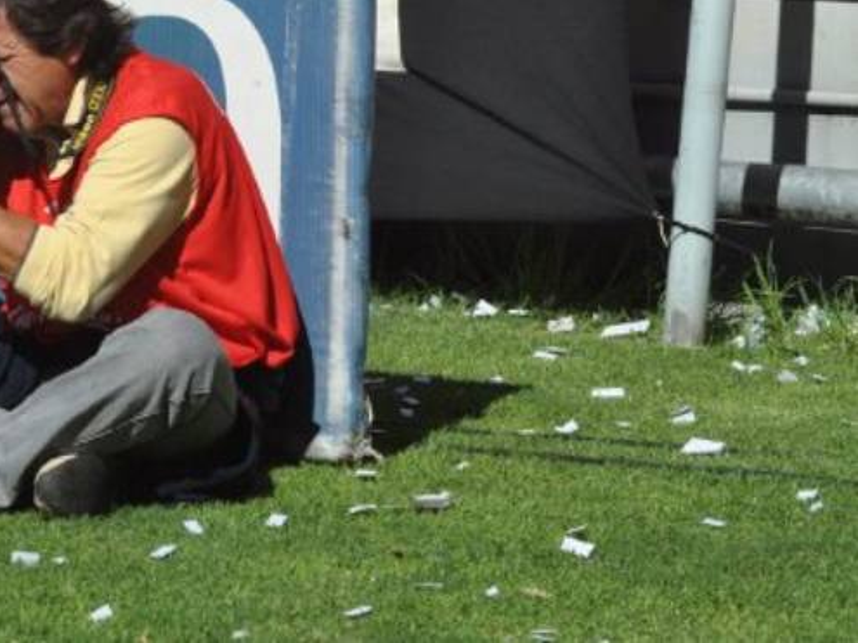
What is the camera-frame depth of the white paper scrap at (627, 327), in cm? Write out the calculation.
Edges: (598, 334), (650, 326)
Real size parallel to the image plane ~ 13.5 cm
Size in pixels = sqrt((650 - 598)**2 + (334 - 326)**2) = 53 px
Focal length ~ 6370 px
Distance = focal length * real size / size in pixels = 6370 * 13.5 / 53 = 1622.5 cm
